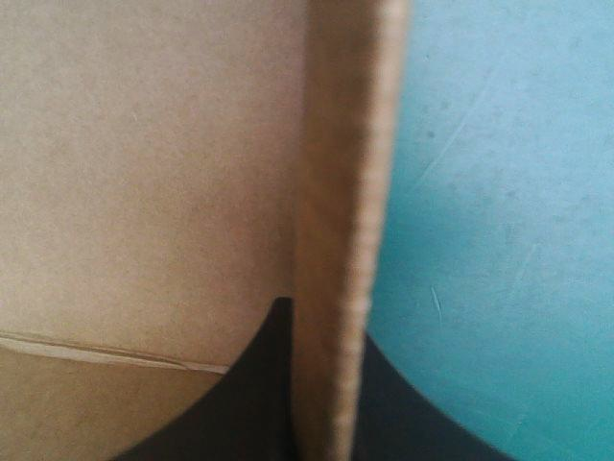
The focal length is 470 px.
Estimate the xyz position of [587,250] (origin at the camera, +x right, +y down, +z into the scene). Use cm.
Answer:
(8.8, 1.3, 15.0)

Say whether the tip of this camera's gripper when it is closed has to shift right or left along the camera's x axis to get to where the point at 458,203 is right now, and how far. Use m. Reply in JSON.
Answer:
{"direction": "right", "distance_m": 0.047}

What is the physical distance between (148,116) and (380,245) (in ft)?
0.28

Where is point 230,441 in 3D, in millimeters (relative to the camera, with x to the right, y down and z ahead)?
(-10, 31, 63)

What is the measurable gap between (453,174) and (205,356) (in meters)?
0.11

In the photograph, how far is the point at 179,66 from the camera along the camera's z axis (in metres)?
0.15

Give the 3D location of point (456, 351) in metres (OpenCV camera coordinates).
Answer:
(0.051, 0.049, 0.163)

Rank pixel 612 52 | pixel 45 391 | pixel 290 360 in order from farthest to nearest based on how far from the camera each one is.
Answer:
1. pixel 45 391
2. pixel 612 52
3. pixel 290 360

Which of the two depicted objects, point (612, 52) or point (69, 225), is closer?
point (612, 52)

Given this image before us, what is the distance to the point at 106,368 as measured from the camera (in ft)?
0.56

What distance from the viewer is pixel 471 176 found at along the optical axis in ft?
0.48

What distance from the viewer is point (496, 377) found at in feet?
0.54

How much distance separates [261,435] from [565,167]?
124mm

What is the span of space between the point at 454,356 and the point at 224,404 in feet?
0.37

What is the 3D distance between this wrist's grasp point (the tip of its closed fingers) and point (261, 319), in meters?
0.05

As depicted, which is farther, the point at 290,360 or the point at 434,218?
the point at 434,218

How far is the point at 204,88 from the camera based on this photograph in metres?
0.15

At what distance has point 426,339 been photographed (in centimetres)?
16.3

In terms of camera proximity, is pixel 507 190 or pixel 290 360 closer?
pixel 290 360

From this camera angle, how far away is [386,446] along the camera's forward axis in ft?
0.20

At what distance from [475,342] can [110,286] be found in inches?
5.03

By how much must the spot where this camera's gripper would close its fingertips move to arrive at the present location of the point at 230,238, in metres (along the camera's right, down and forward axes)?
(-0.027, -0.022, 0.038)

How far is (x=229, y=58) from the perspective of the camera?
14.6cm

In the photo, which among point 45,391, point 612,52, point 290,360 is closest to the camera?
point 290,360

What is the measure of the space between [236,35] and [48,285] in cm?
11.1

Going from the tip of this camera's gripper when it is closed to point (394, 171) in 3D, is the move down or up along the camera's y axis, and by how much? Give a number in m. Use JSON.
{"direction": "up", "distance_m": 0.044}

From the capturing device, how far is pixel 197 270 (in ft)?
0.54
